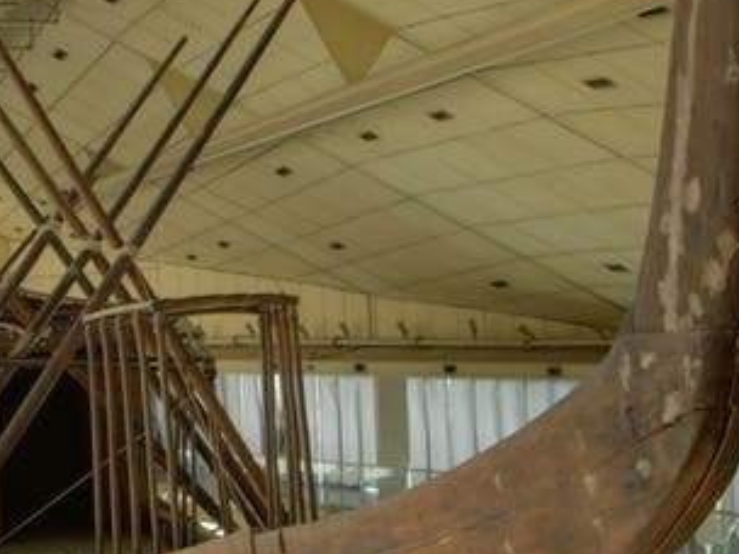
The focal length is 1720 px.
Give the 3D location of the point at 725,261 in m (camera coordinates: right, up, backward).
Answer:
(0.74, 0.03, -3.62)

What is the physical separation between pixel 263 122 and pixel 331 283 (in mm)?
8764

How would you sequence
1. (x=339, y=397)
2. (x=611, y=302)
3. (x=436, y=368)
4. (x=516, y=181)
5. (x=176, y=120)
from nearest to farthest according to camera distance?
(x=176, y=120) < (x=516, y=181) < (x=611, y=302) < (x=436, y=368) < (x=339, y=397)

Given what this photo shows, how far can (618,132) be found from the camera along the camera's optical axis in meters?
12.9

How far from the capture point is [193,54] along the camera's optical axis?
16.0 m

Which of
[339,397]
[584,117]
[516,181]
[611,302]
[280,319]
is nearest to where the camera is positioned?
[280,319]

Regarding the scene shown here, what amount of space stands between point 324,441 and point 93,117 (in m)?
11.4

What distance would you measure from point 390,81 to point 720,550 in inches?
212

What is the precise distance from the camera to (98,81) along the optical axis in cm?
1868

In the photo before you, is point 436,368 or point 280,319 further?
point 436,368

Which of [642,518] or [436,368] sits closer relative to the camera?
[642,518]

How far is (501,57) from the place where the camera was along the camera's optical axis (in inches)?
475

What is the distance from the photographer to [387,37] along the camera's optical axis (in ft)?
43.7

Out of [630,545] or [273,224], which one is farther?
[273,224]

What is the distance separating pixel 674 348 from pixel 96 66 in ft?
49.5

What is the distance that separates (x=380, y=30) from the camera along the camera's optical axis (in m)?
13.3

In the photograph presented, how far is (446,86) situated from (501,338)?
962 centimetres

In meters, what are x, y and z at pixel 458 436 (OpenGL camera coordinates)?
(1.35, -2.44, -26.29)

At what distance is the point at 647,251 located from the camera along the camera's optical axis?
12.4 feet

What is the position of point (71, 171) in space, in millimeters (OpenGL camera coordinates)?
(-1514, 538, -8695)

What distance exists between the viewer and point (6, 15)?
1761 centimetres

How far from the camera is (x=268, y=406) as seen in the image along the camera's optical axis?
7.74m

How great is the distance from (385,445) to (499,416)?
2.75 m
